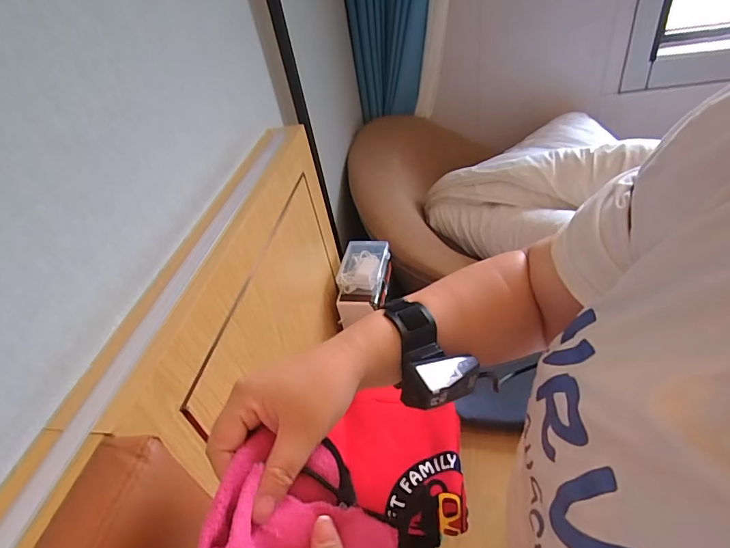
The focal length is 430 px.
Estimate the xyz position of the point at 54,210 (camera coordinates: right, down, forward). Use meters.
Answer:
(-0.273, -0.056, 0.381)

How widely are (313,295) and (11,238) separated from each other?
59.6cm

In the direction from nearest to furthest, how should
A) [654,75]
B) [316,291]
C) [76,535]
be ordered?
[76,535], [316,291], [654,75]

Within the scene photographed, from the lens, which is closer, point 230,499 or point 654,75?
point 230,499

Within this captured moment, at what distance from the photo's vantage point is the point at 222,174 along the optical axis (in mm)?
649

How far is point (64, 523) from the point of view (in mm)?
300

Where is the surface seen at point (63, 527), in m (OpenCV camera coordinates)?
(-0.208, 0.174, 0.298)

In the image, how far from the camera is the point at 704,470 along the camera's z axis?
190mm

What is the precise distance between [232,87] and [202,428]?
54.1 cm

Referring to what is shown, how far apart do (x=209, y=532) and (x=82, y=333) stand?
0.252 metres

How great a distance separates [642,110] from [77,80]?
1.745m

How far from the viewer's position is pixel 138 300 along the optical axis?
1.575 ft

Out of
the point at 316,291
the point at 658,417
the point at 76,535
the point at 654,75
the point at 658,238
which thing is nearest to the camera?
the point at 658,417

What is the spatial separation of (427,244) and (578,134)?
643 mm

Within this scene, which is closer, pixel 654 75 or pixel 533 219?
pixel 533 219

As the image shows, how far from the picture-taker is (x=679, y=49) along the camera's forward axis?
1394 millimetres

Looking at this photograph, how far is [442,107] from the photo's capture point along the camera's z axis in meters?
1.874

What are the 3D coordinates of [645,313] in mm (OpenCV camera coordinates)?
(165, 24, 255)

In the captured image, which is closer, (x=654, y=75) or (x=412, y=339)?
(x=412, y=339)

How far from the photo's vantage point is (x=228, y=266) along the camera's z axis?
53.8 centimetres

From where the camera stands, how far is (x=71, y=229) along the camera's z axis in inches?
15.61

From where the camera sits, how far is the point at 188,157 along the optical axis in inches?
22.91

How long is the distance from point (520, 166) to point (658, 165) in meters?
0.824
